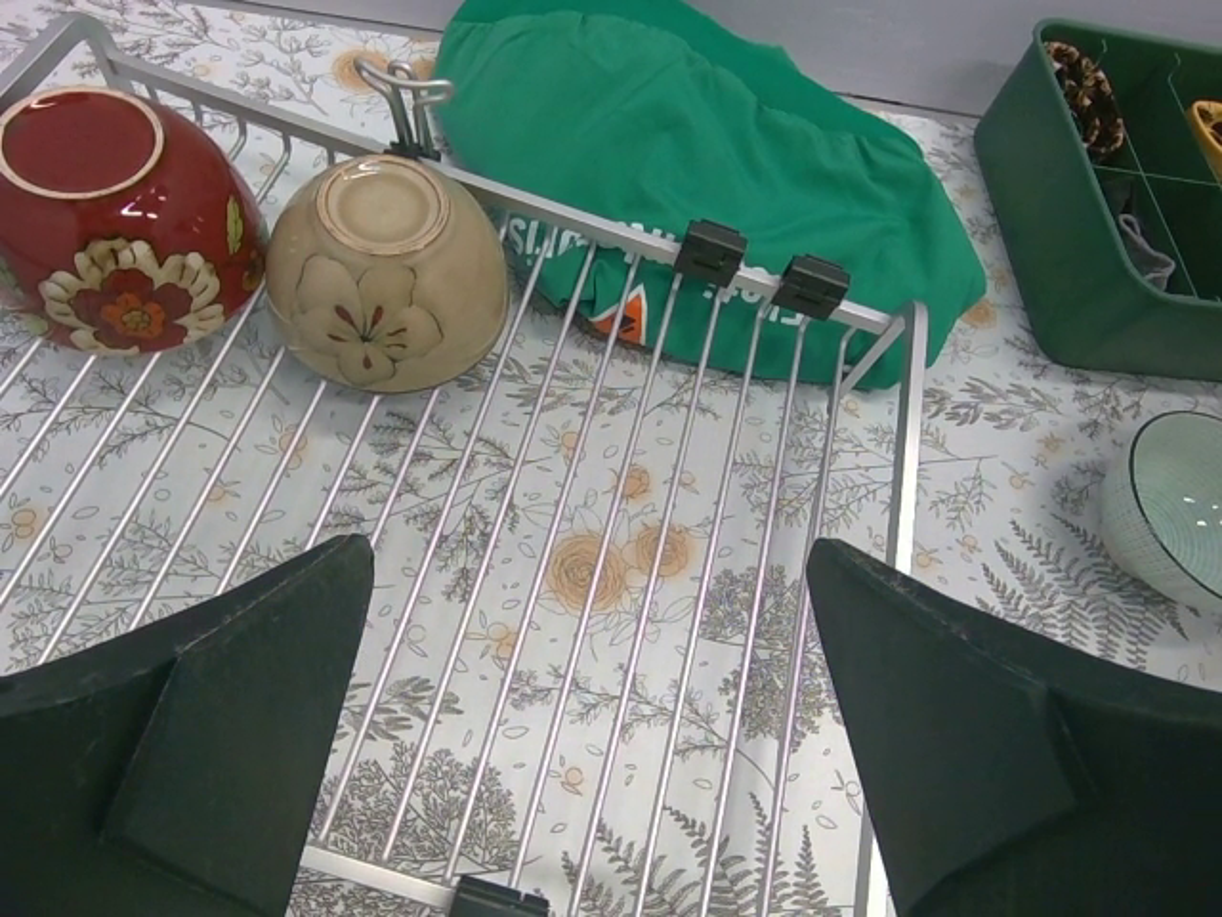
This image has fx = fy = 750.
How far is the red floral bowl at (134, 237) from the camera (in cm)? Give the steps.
Real span ≈ 10.3 cm
Opposite edges: (132, 96), (132, 354)
Span in pixels = 354 - 96 = 258 px
Depth = focal length · real span / span in pixels = 750 · 10.3 / 258 = 29.9 cm
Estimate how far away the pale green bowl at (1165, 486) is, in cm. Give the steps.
Real span ≈ 9.7 cm
Opposite edges: (1161, 415), (1161, 593)
Span in pixels = 593 - 415 = 178 px
Depth = focal length · real span / span in pixels = 750 · 9.7 / 178 = 40.9 cm
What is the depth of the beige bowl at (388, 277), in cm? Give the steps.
Real span ≈ 10.1 cm
Opposite edges: (268, 274), (506, 274)
Span in pixels = 506 - 268 = 238 px
Depth = focal length · real span / span in pixels = 750 · 10.1 / 238 = 31.8 cm
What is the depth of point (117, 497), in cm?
33.8
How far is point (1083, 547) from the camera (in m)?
0.426
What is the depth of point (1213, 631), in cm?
41.8
